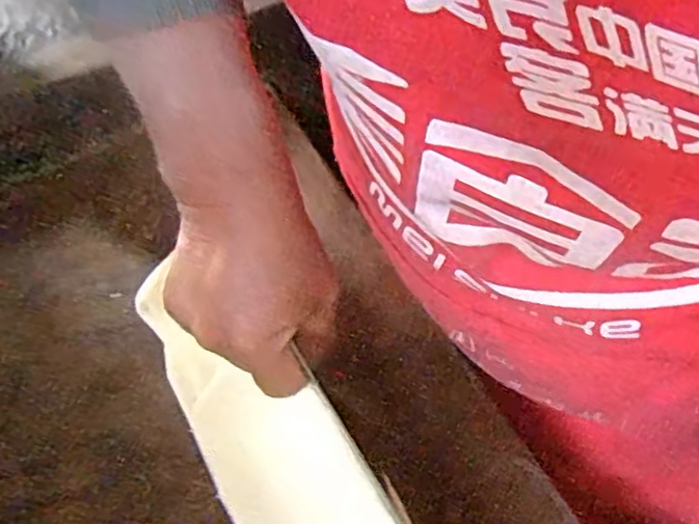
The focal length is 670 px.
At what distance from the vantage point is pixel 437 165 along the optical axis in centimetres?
24.3

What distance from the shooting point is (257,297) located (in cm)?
33.6

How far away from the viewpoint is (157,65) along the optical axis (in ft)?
1.092

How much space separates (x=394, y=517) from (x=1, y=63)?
0.477m

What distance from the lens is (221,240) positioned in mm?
344

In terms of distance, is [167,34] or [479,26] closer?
[479,26]

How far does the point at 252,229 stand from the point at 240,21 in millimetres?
91

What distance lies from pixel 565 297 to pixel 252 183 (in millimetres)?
157

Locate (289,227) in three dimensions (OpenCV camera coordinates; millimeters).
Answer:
(-27, -15, 348)

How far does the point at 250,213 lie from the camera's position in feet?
1.123

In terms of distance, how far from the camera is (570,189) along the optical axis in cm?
21.7

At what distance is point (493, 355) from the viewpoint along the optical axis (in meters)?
0.379

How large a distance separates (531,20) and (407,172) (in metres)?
0.100

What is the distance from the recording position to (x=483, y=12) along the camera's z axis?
177 mm

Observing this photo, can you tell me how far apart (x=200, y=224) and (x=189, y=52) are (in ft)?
0.246

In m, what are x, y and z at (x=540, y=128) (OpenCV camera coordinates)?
(0.057, -0.039, 0.198)

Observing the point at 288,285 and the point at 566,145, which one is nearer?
the point at 566,145

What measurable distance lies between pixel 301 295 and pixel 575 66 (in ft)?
0.659

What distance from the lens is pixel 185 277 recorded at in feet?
1.163

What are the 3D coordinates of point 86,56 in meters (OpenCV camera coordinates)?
(-0.196, -0.153, 0.594)

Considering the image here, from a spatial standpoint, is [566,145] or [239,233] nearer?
[566,145]

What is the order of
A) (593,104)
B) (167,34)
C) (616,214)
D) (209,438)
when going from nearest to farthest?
1. (593,104)
2. (616,214)
3. (167,34)
4. (209,438)

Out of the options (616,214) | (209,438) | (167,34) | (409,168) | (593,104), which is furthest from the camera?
(209,438)
